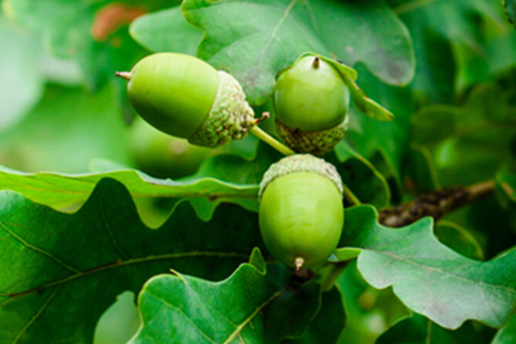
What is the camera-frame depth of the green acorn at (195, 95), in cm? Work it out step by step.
Edges: (116, 72), (244, 136)
Real span across the line of sight ≈ 2.5 cm
Span in pixels = sqrt((244 - 116)^2 + (136 - 72)^2) = 143 px
Focal length ≈ 1730 px
Distance from the camera = focal length * real span / span in pixels = 1730 * 2.5 / 143 = 30.2 cm
